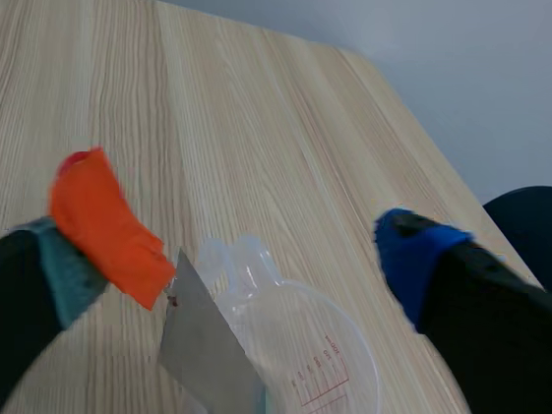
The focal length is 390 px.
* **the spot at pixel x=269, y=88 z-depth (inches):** 20.2
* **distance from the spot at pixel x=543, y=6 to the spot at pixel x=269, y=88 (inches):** 18.0
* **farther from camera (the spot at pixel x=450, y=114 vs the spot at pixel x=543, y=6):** spot at pixel x=450, y=114
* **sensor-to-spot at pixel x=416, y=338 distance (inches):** 12.7
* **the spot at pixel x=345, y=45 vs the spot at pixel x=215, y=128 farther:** spot at pixel x=345, y=45
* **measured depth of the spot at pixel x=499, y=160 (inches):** 29.5
